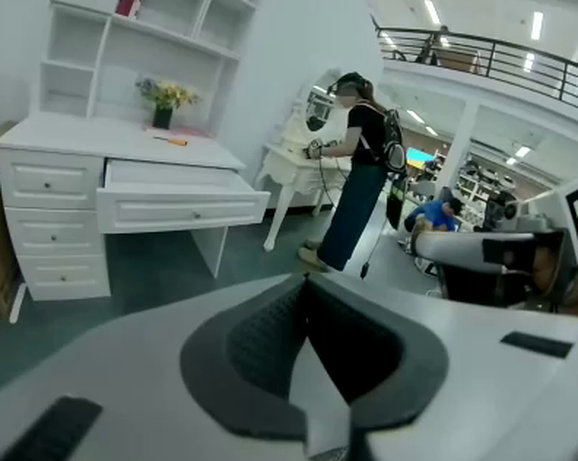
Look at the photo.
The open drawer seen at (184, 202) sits 0.693 m from the camera.
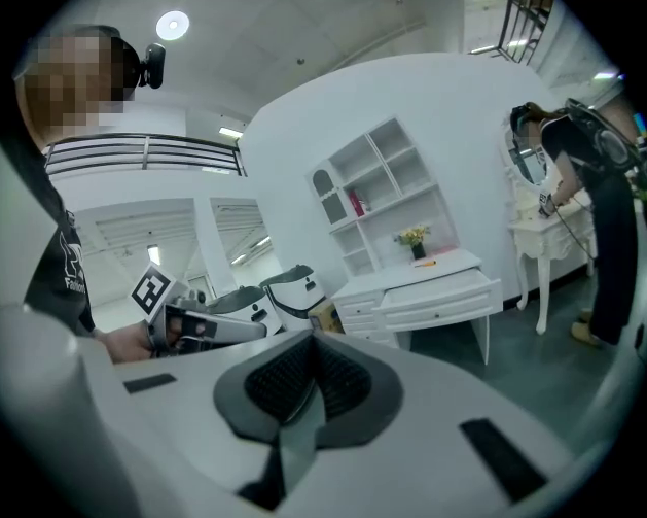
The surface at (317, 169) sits 1.375 m from the camera.
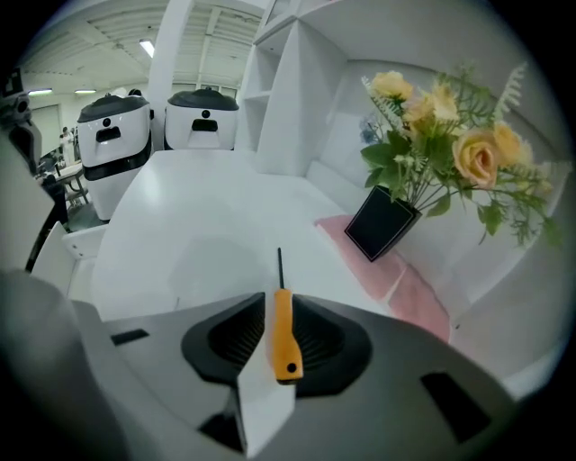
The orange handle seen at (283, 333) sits 0.124 m from the camera.
